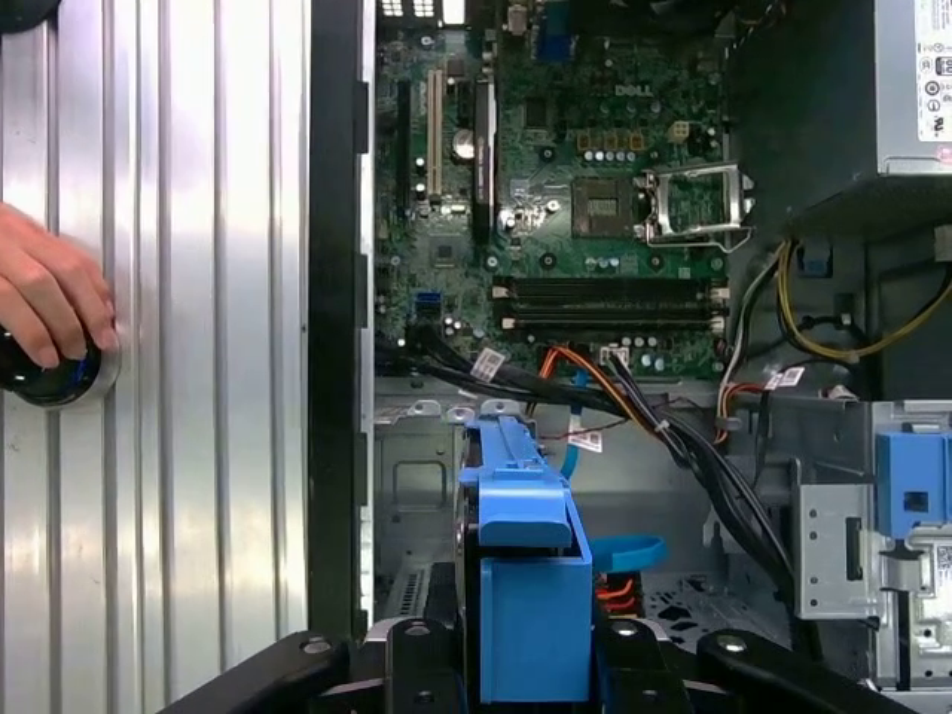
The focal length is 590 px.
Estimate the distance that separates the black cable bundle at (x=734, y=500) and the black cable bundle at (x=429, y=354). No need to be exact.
Around 19 centimetres
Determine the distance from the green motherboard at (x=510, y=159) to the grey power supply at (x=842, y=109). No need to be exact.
Around 20 centimetres
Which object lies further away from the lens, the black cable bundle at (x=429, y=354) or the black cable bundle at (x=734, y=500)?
The black cable bundle at (x=429, y=354)
